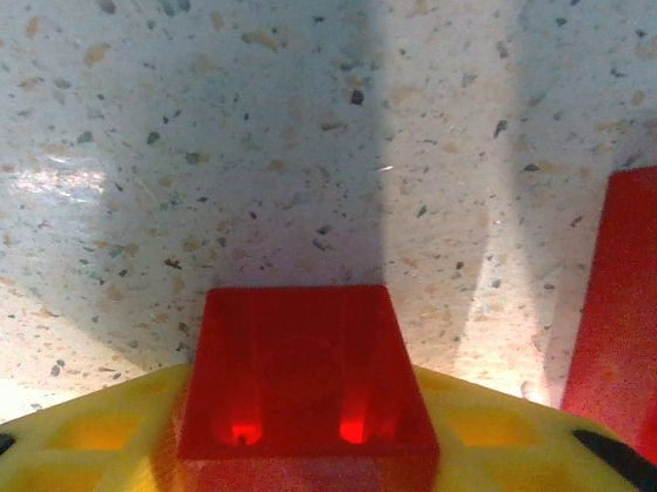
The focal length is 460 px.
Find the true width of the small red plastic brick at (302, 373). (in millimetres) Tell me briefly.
Just about 32 millimeters.
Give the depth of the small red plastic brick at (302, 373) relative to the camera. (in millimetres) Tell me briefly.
Approximately 69 millimeters.
